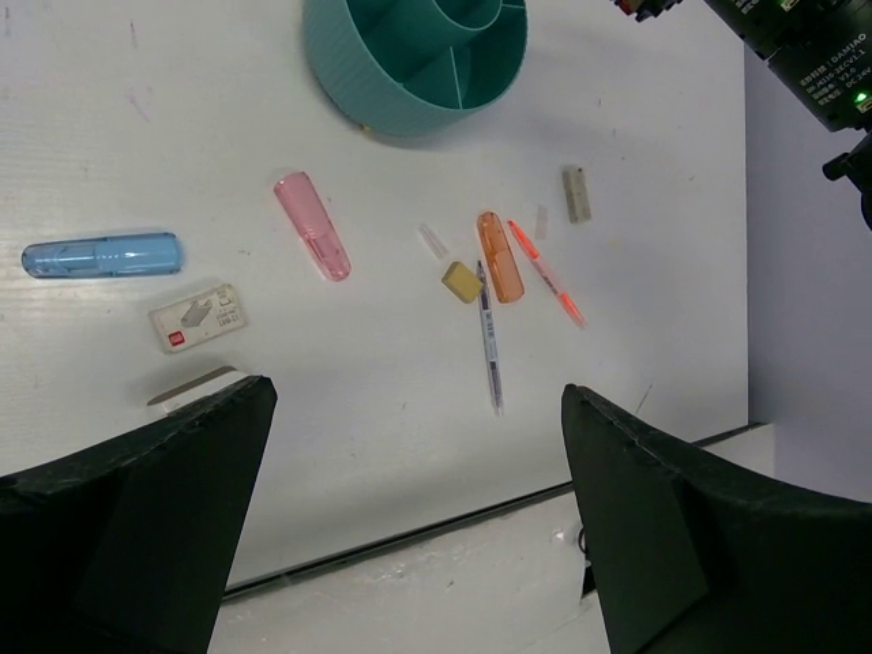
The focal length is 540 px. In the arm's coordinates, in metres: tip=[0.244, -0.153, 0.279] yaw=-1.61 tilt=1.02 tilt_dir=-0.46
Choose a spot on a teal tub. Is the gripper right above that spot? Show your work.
Teal tub: at (410, 102)
Spot straight below the gripper: (218, 357)
Gap right in the image ≈ 0.099 m
Gap up in the image ≈ 0.170 m
Image right, in the arm's axes = (cos(yaw), sin(yaw)) = (cos(-1.61), sin(-1.61)) = (-0.039, -0.999)
Image up, in the arm's axes = (-sin(yaw), cos(yaw)) = (0.999, -0.039)
Move = gap right · image right + gap up · image up = 0.099 · (-0.039, -0.999) + 0.170 · (0.999, -0.039) = (0.166, -0.106) m
Target = tip + move = (0.244, -0.153) + (0.166, -0.106) = (0.410, -0.259) m
Length of the move = √(0.166² + (-0.106)²) = 0.197 m
Lined up (within 0.02 m)? 0.197 ≥ 0.02, so no
